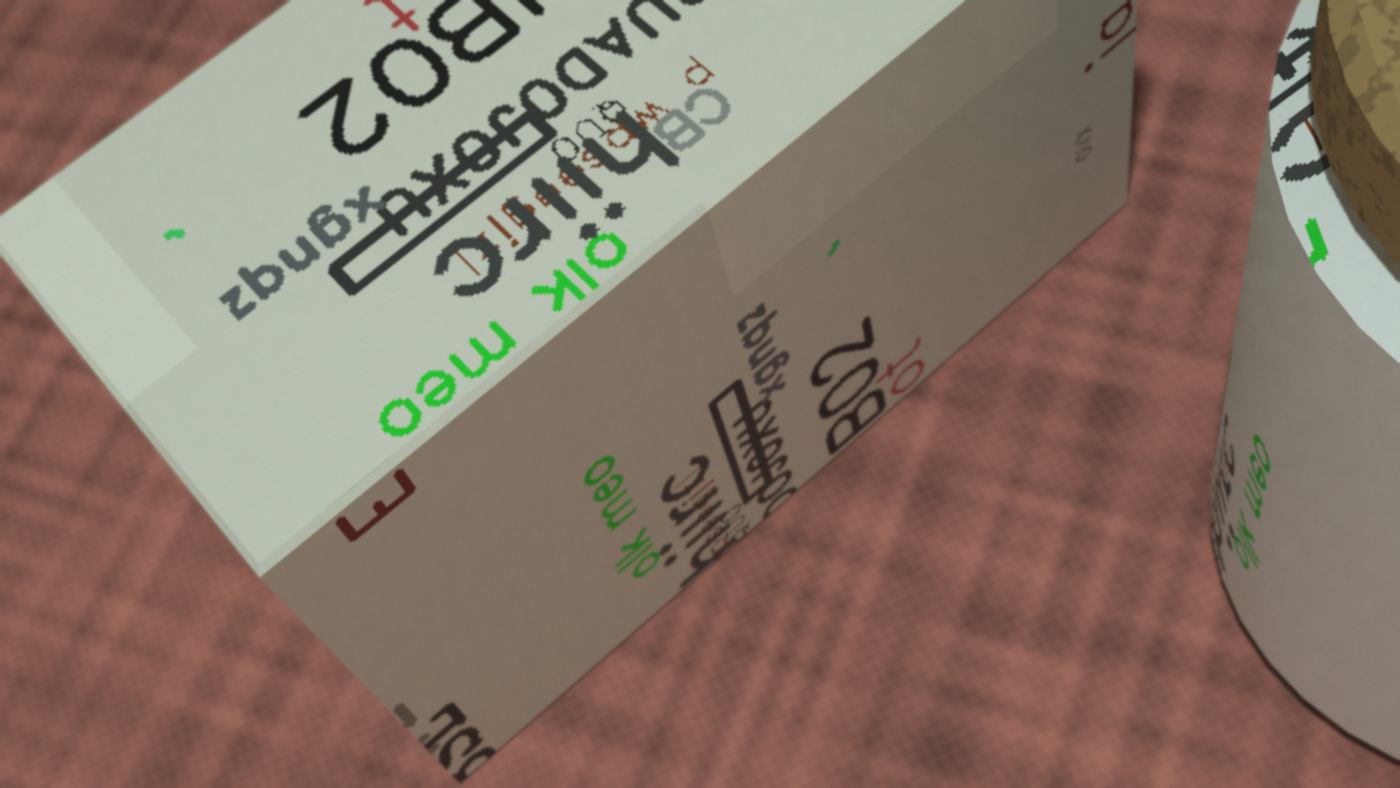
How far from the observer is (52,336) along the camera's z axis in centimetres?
29.0

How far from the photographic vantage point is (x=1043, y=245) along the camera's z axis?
0.256 m

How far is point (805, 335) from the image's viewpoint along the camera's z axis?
22.6 centimetres

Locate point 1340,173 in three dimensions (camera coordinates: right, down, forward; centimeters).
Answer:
(5.4, -1.9, 15.4)

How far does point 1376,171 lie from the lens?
146mm

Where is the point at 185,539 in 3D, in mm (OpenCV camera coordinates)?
(-75, 21, 268)

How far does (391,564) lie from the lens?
0.196m

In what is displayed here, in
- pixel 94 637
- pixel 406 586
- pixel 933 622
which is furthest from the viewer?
pixel 94 637

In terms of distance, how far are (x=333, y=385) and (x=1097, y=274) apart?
121 millimetres

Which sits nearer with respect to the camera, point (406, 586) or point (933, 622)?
point (406, 586)

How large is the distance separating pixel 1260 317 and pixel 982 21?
4.9cm

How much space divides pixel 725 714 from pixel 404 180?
84 mm

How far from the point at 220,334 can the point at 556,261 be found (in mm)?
37

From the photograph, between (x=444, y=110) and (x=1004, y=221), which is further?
(x=1004, y=221)

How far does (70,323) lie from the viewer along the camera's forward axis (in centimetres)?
20.0

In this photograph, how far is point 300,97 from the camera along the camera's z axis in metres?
0.210

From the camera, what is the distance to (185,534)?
268 mm

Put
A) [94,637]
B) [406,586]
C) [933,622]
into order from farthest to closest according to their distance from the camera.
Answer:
1. [94,637]
2. [933,622]
3. [406,586]

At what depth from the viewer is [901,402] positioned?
10.16 inches

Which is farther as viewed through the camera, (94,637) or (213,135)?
(94,637)

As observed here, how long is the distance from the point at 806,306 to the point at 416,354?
0.174 feet

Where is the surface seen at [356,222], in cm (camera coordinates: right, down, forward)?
(-3.7, -1.9, 20.0)

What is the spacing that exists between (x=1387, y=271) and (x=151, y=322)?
0.125 m
